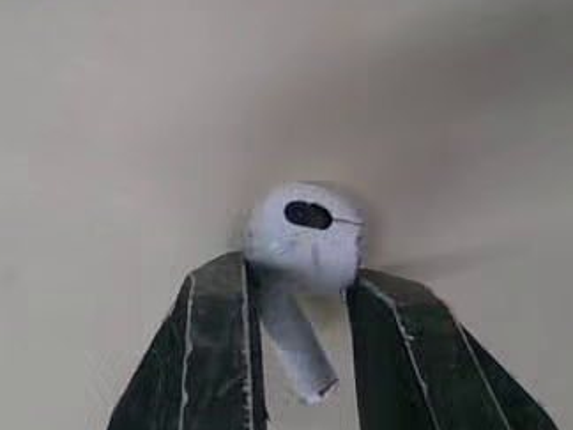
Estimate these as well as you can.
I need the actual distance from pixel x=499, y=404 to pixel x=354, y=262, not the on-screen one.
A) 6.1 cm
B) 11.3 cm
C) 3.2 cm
C
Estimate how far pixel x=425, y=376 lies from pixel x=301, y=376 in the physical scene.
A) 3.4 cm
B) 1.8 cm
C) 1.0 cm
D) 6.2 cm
A
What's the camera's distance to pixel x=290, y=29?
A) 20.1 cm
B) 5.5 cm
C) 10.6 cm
C
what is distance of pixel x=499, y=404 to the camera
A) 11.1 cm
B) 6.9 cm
B
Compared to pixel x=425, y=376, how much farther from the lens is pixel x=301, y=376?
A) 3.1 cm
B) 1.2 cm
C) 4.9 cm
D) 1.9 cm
A
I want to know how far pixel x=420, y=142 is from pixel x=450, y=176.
0.7 cm
